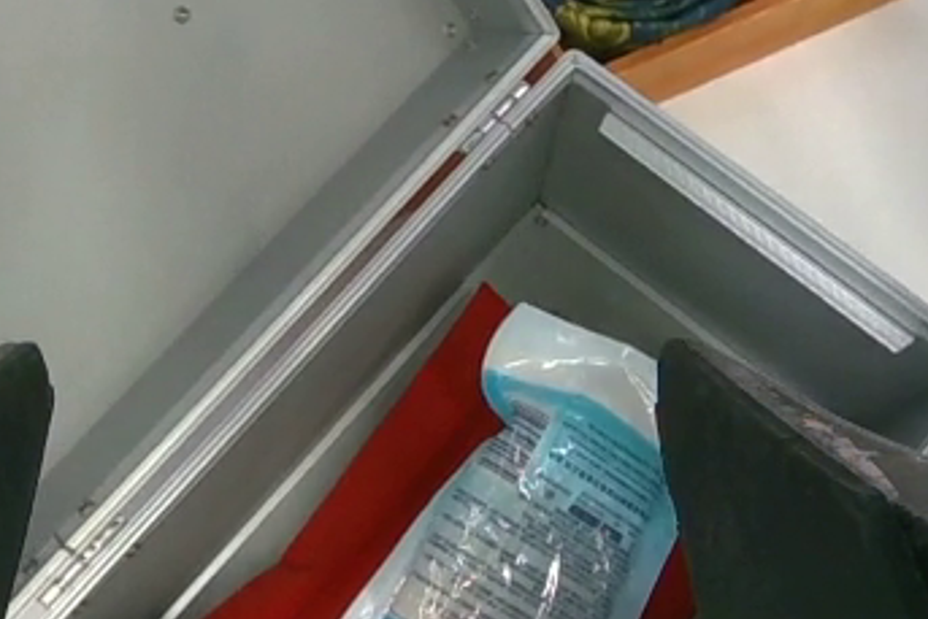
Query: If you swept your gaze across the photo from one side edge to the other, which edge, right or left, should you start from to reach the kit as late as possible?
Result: right
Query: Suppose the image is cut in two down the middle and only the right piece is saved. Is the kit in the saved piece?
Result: no
